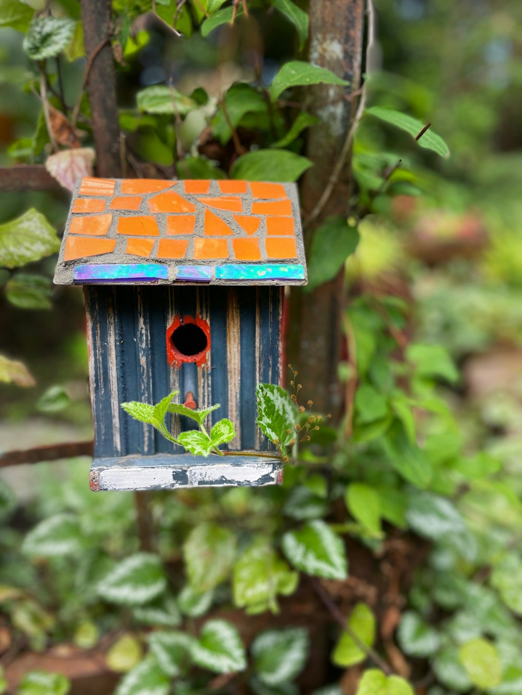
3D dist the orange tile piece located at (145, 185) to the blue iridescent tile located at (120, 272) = 4 inches
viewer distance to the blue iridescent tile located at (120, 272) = 21 inches
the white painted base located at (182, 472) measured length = 6 inches
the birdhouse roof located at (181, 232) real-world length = 7 inches
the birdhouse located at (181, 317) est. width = 7 inches
